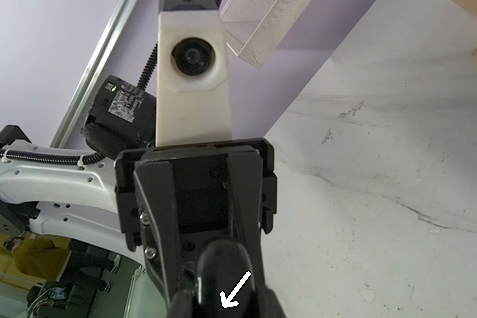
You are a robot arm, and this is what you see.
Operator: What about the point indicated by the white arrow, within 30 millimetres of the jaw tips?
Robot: Yes
